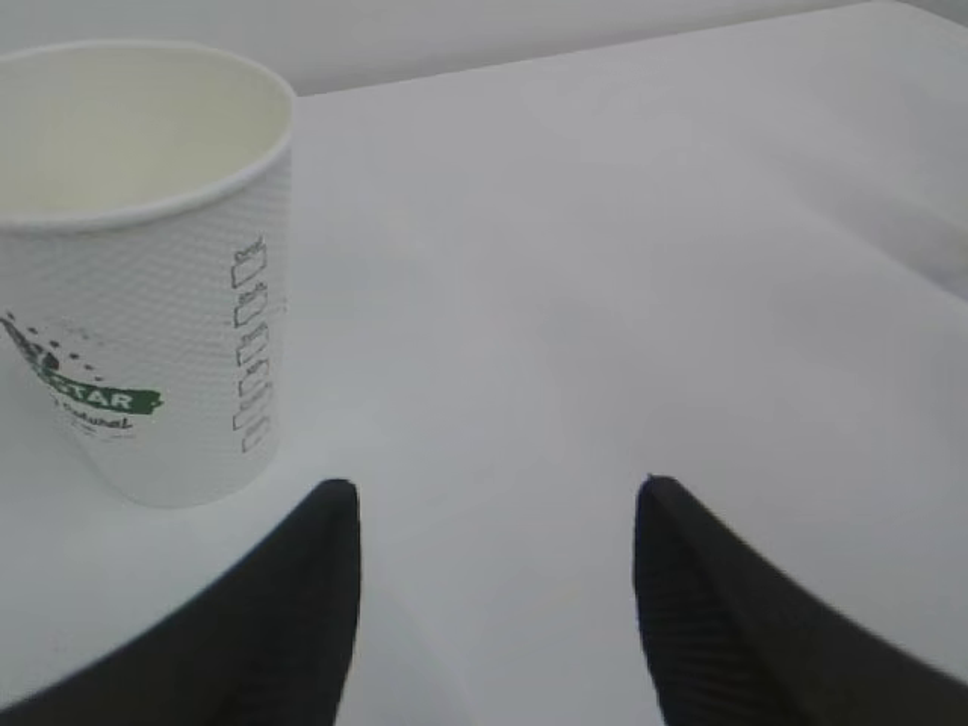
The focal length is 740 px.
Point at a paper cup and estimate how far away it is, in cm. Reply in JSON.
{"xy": [153, 271], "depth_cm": 15.9}
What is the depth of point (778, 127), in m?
0.463
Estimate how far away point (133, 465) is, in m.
0.210
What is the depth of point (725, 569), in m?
0.086
